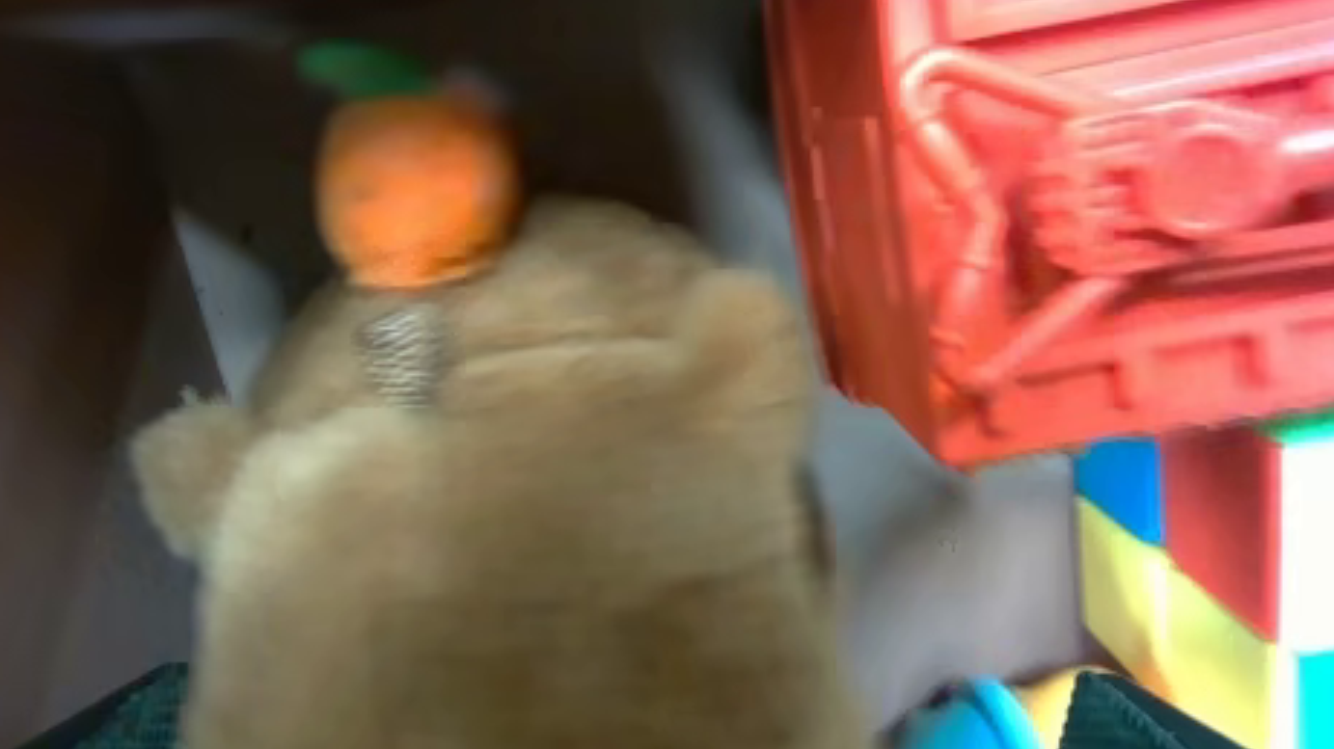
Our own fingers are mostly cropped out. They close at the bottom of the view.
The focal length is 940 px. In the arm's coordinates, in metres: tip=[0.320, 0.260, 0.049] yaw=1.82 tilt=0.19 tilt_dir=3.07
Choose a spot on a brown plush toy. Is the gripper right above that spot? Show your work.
Brown plush toy: at (519, 701)
Where the gripper would land: (640, 714)
Gap right in the picture ≈ -0.011 m
Gap up in the picture ≈ 0.006 m
Picture right, in the arm's axes = (cos(yaw), sin(yaw)) = (cos(1.82), sin(1.82)) = (-0.247, 0.969)
Picture up, in the arm's axes = (-sin(yaw), cos(yaw)) = (-0.969, -0.247)
Move = gap right × picture right + gap up × picture up = -0.011 × (-0.247, 0.969) + 0.006 × (-0.969, -0.247) = (-0.003, -0.012) m
New position = tip + move = (0.320, 0.260) + (-0.003, -0.012) = (0.317, 0.248) m
Distance to move = √((-0.003)² + (-0.012)²) = 0.012 m
Lined up (within 0.02 m)? 0.012 < 0.02, so yes
